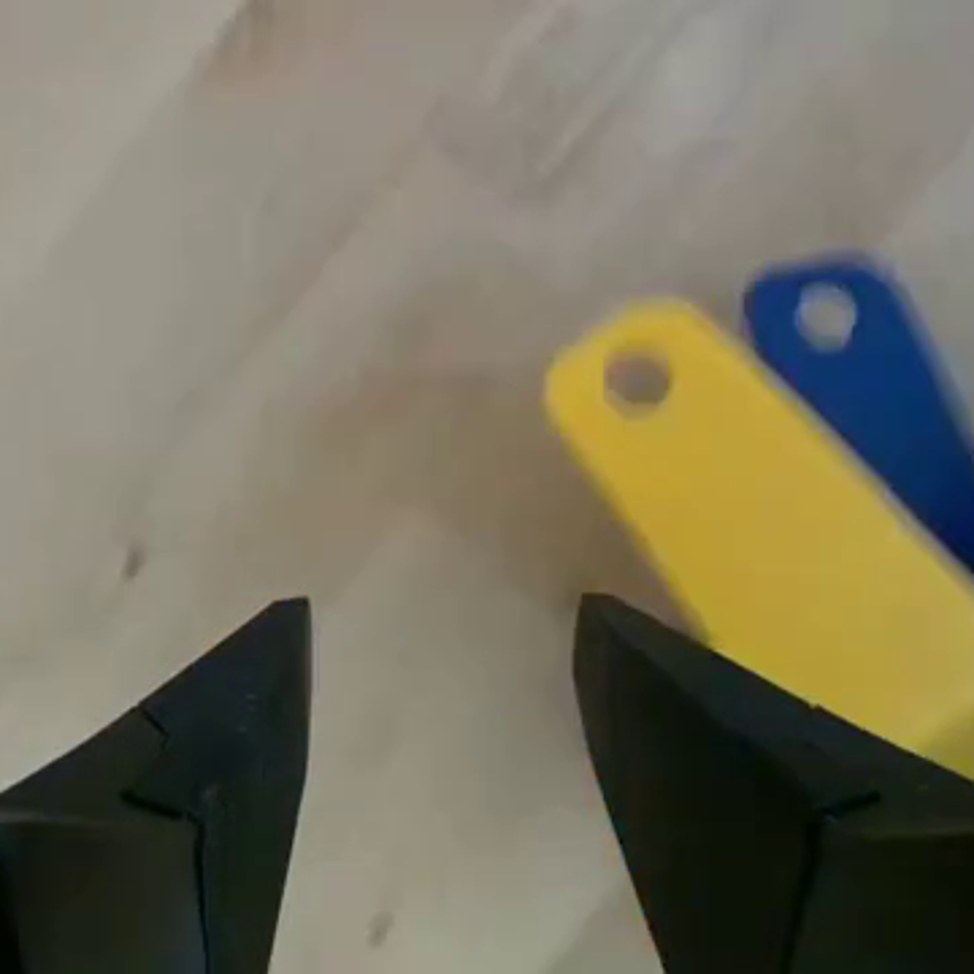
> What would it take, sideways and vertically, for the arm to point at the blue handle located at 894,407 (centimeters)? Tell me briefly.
Move 7.8 cm right and 1.9 cm up to align with the blue handle located at 894,407.
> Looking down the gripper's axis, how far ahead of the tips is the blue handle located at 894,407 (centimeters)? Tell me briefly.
Roughly 4.7 cm.
